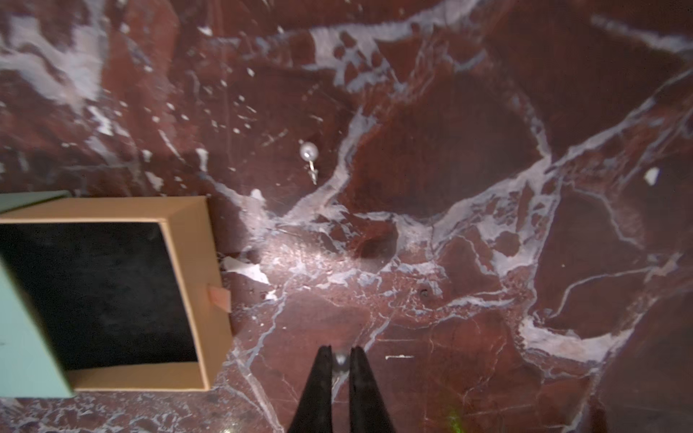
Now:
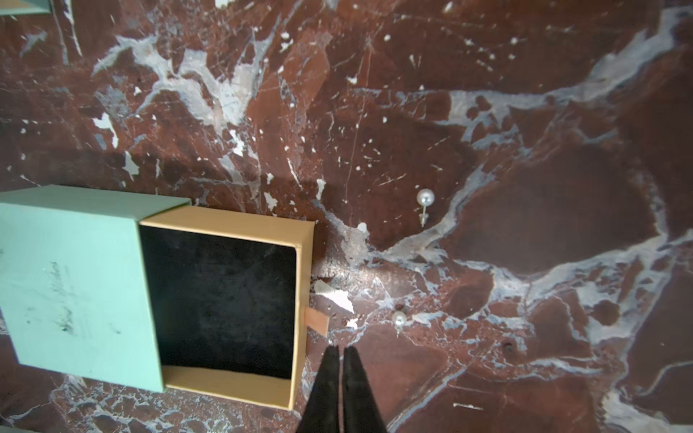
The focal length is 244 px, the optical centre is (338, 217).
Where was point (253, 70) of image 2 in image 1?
[95, 32]
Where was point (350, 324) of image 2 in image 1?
[269, 296]
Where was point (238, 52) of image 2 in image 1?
[71, 13]
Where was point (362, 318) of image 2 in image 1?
[279, 289]
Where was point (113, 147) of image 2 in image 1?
out of view
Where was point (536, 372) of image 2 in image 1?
[455, 313]
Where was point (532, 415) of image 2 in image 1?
[459, 354]
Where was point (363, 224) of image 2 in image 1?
[256, 191]
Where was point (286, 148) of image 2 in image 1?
[155, 119]
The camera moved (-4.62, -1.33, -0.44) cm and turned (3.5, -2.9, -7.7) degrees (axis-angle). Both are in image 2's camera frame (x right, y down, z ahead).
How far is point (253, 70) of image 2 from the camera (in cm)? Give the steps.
In image 1: (95, 32)
Lens distortion: small, but non-square pixels can throw off triangulation
Estimated depth: about 11.6 cm
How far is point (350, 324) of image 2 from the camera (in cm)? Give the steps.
In image 1: (269, 296)
Lens distortion: small, but non-square pixels can throw off triangulation
Estimated depth: about 14.6 cm
